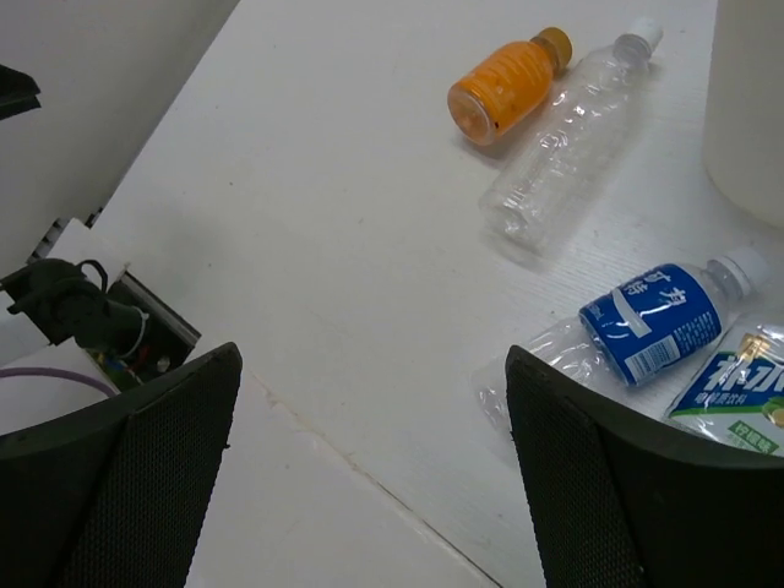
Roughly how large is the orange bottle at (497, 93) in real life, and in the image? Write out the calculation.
True size ≈ 12.4 cm
Opposite edges: (459, 125), (567, 37)
Apparent size = √((567 − 459)² + (125 − 37)²) = 139 px
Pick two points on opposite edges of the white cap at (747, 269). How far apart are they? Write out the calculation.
True size ≈ 2.9 cm
Opposite edges: (731, 249), (761, 285)
Apparent size = √((761 − 731)² + (285 − 249)²) = 47 px
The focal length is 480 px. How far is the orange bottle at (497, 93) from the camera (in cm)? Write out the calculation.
Depth = focal length × true size / apparent size = 480 × 12.4 / 139 = 42.8 cm
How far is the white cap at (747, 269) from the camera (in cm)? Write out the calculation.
Depth = focal length × true size / apparent size = 480 × 2.9 / 47 = 29.6 cm
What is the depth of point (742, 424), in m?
0.27
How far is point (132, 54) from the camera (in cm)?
74.9
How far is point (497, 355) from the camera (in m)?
0.41
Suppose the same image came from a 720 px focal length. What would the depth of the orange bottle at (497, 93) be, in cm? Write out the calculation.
Depth = focal length × true size / apparent size = 720 × 12.4 / 139 = 64.2 cm
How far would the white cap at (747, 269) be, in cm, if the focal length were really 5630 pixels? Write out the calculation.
Depth = focal length × true size / apparent size = 5630 × 2.9 / 47 = 347.4 cm
